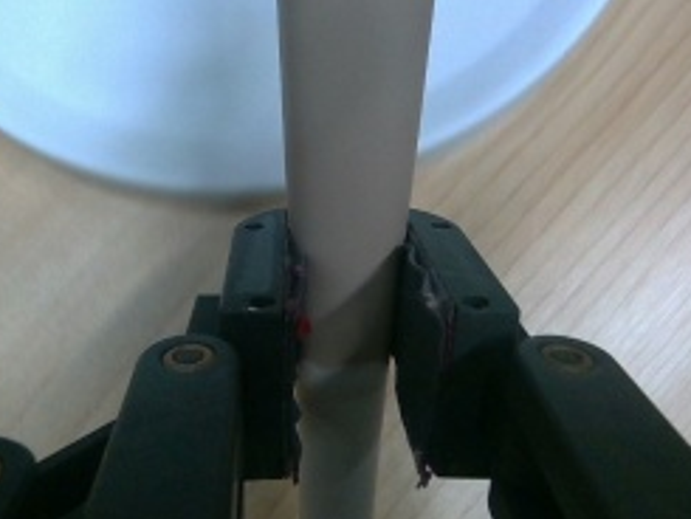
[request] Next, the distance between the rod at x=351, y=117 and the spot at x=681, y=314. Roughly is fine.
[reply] The distance is about 111 mm.
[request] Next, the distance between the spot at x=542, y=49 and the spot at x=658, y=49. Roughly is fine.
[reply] The distance is about 34 mm.
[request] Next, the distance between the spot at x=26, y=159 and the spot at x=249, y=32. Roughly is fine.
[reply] The distance is about 66 mm.
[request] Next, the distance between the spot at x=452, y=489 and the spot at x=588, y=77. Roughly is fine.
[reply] The distance is about 104 mm.
